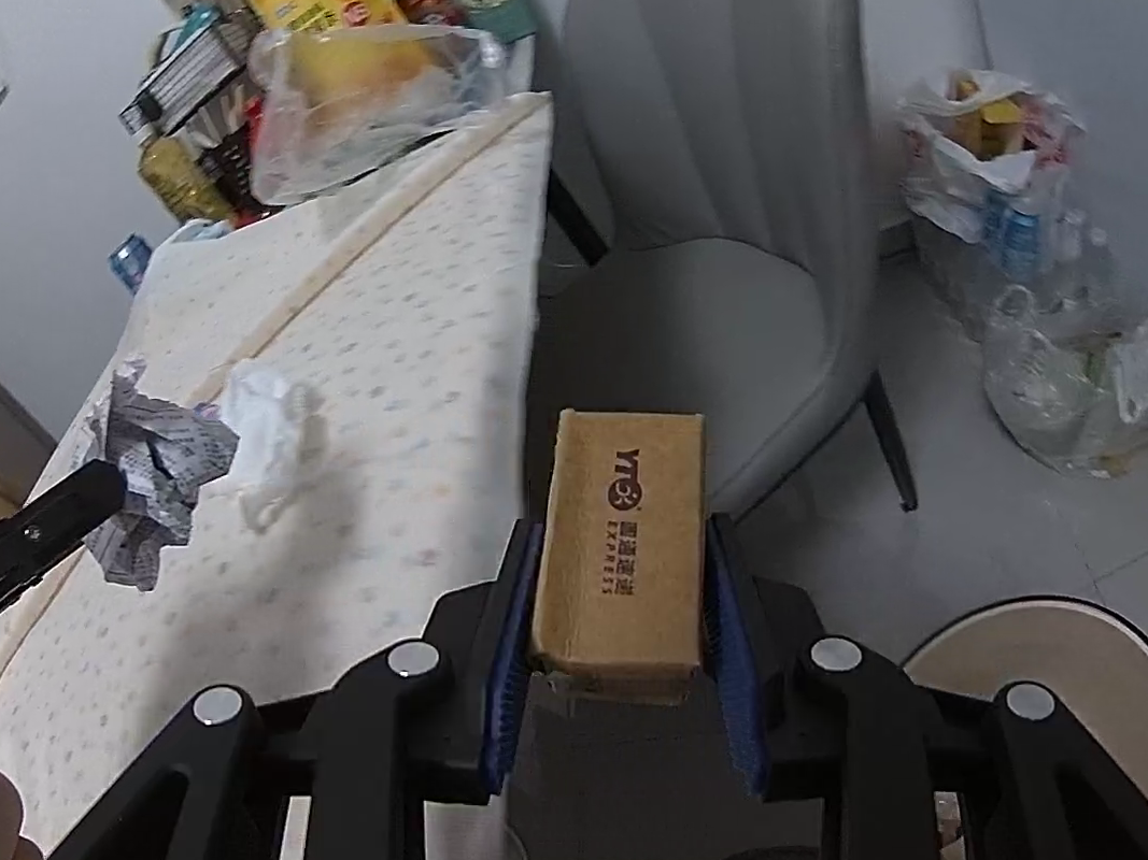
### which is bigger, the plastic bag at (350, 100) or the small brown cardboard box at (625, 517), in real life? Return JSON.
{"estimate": "plastic bag"}

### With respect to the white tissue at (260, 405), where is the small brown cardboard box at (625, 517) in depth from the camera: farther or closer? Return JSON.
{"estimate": "closer"}

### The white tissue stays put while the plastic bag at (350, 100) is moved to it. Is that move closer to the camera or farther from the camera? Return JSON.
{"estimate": "closer"}

